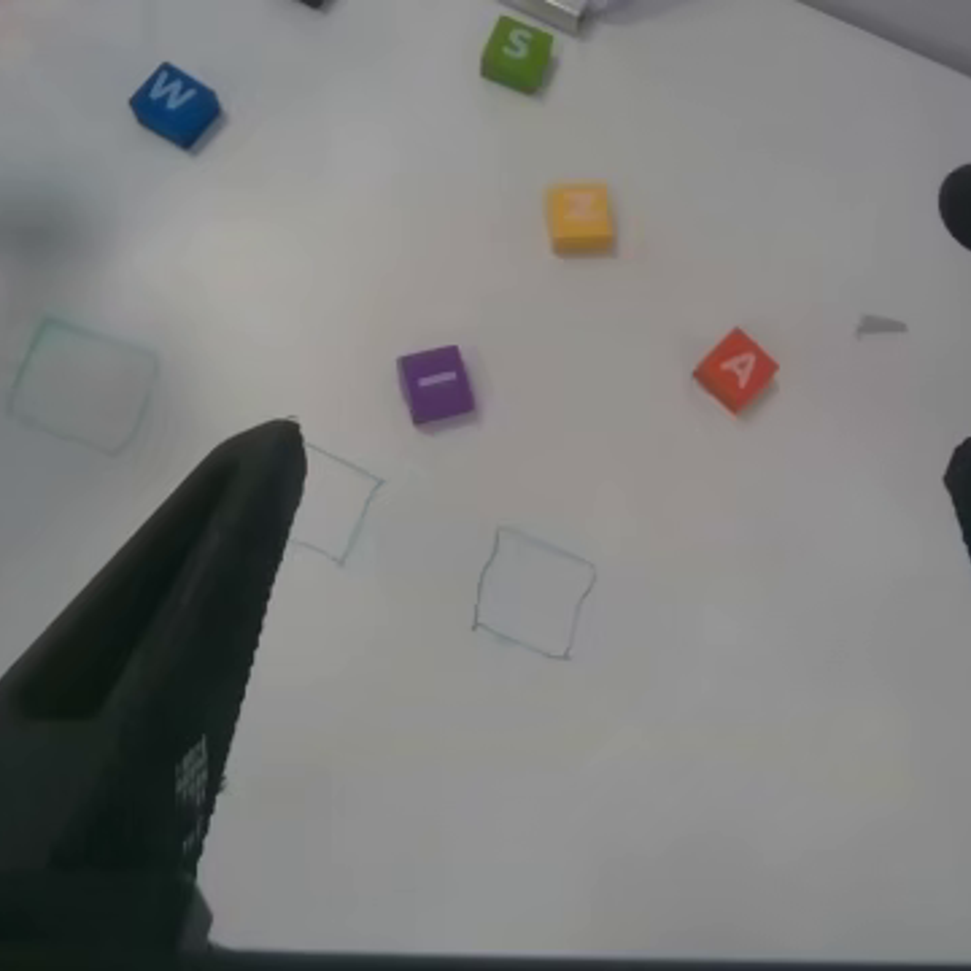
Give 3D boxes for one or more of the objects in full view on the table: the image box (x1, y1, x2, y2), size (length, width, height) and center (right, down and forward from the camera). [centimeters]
- blue letter cube: [129, 62, 221, 148], [3.4, 3.1, 1.7], [-15.1, -18.3, 44.4] cm
- yellow letter cube: [548, 183, 615, 254], [3.2, 3.0, 1.7], [4.9, -13.4, 44.5] cm

